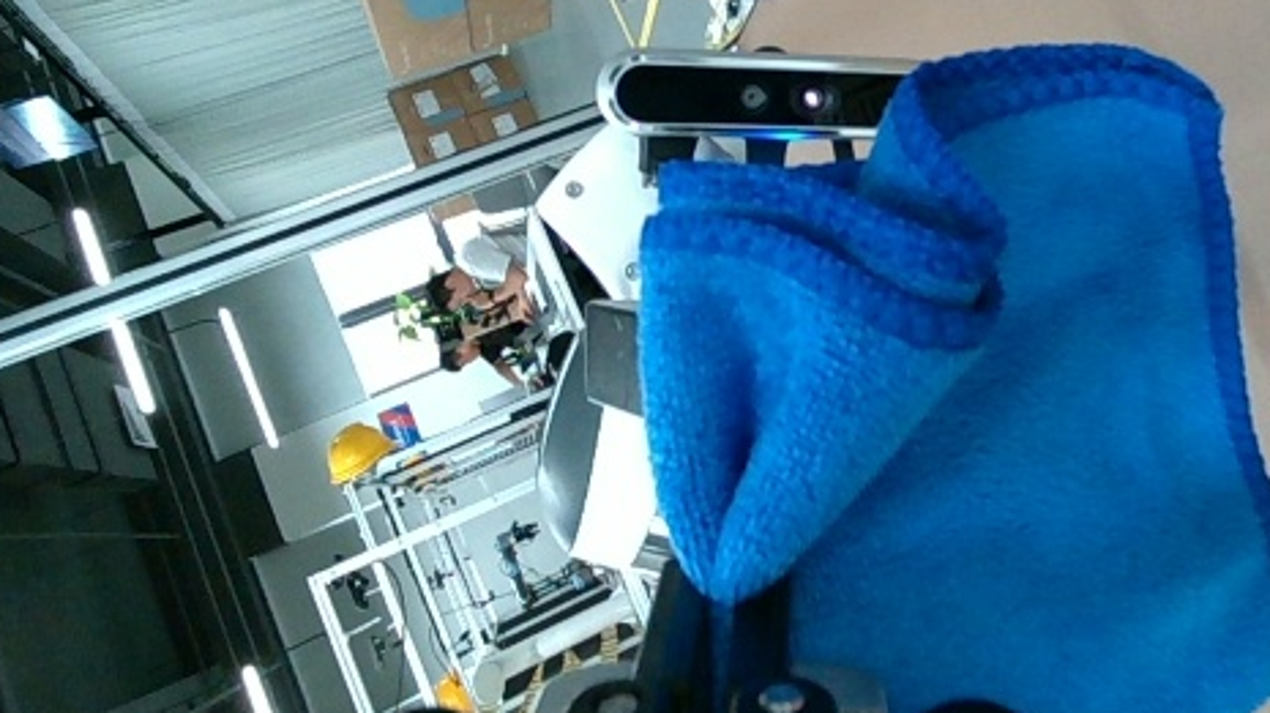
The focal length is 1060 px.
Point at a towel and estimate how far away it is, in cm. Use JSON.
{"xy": [949, 405], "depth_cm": 16.9}
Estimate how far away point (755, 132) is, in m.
0.264
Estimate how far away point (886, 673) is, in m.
0.167
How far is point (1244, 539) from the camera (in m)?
0.174
